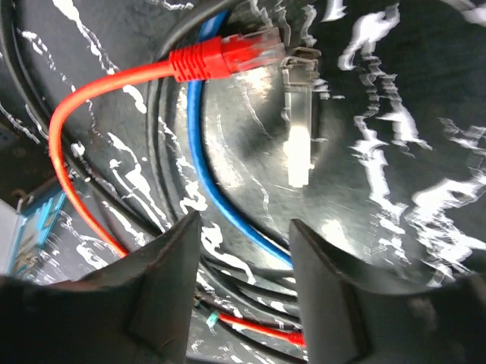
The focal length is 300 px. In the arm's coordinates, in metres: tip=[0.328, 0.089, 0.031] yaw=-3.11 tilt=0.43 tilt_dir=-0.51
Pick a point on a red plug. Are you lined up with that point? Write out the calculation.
Red plug: pixel (228, 54)
Going straight down, the gripper lands at: (258, 194)
Error right in the image ≈ -0.007 m
Error up in the image ≈ 0.078 m
Image right, in the arm's axes = (cos(yaw), sin(yaw)) = (cos(-3.11), sin(-3.11)) = (-1.000, -0.032)
Image up, in the arm's axes = (-sin(yaw), cos(yaw)) = (0.032, -1.000)
Move = error right × image right + error up × image up = -0.007 × (-1.000, -0.032) + 0.078 × (0.032, -1.000) = (0.009, -0.078) m
Goal = tip + move = (0.328, 0.089) + (0.009, -0.078) = (0.337, 0.011) m
Length of the move = √(0.009² + (-0.078)²) = 0.079 m
Lined up (within 0.02 m)? 0.079 ≥ 0.02, so no
